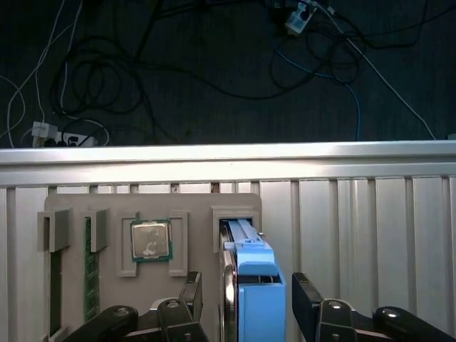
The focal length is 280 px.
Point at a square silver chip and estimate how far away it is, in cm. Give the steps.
Pixel: (149, 234)
Endpoints: (150, 220), (151, 258)
Span in the image = sqrt((151 - 150)**2 + (258 - 220)**2) = 38 px
Actual span ~ 3.5 cm
Distance = focal length * actual span / span in the image = 280 * 3.5 / 38 = 25.8 cm
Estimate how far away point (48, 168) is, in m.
0.275
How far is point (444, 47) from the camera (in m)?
1.132
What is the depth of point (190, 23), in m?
1.097
